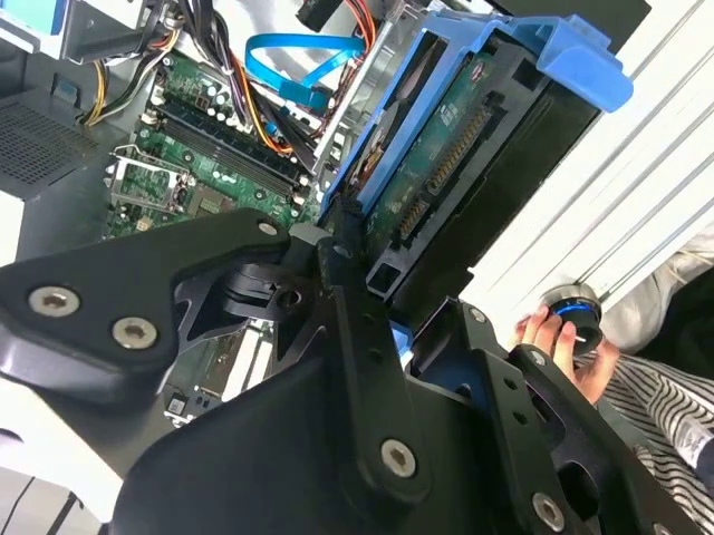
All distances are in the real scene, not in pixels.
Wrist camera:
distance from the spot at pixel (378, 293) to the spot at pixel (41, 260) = 8.4cm
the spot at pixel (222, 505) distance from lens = 5.4cm
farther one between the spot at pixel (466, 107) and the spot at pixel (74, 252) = the spot at pixel (466, 107)
